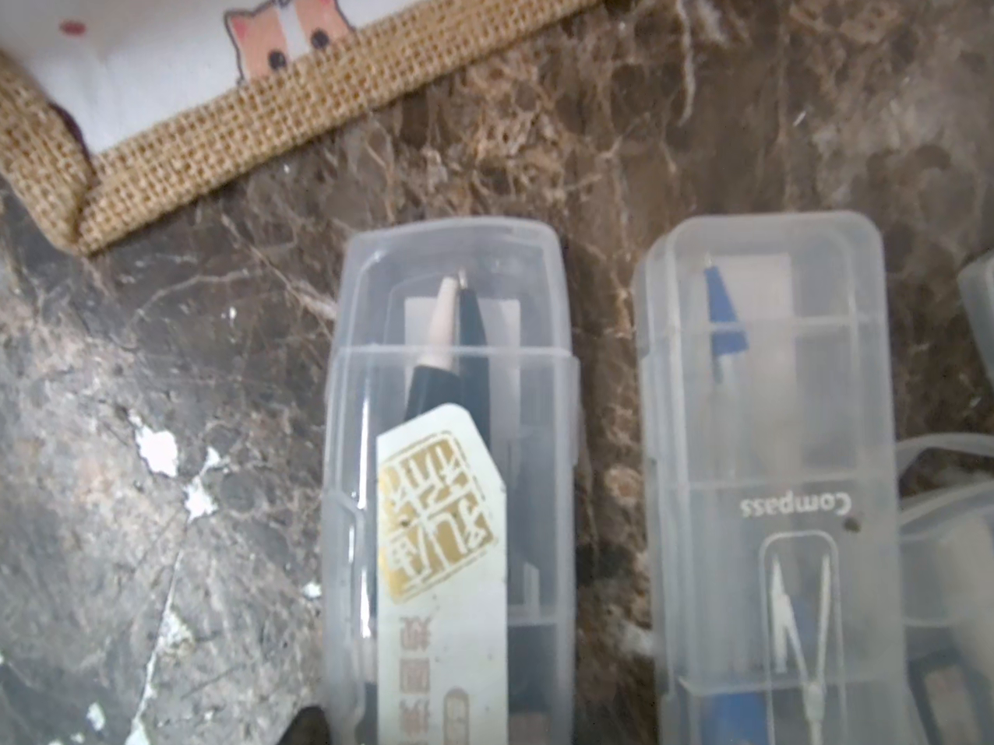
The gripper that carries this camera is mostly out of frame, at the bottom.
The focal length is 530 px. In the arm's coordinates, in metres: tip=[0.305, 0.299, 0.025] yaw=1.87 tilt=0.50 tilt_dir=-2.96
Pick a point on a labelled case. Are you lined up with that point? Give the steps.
Labelled case: at (762, 333)
Going straight down, the gripper lands at: (453, 735)
Error right in the picture ≈ 0.058 m
Error up in the picture ≈ 0.069 m
Picture right, in the arm's axes = (cos(yaw), sin(yaw)) = (cos(1.87), sin(1.87)) = (-0.295, 0.956)
Picture up, in the arm's axes = (-sin(yaw), cos(yaw)) = (-0.956, -0.295)
Move = error right × picture right + error up × picture up = 0.058 × (-0.295, 0.956) + 0.069 × (-0.956, -0.295) = (-0.083, 0.035) m
Goal = tip + move = (0.305, 0.299) + (-0.083, 0.035) = (0.222, 0.334) m
Length of the move = √((-0.083)² + 0.035²) = 0.090 m
Lined up (within 0.02 m)? 0.090 ≥ 0.02, so no
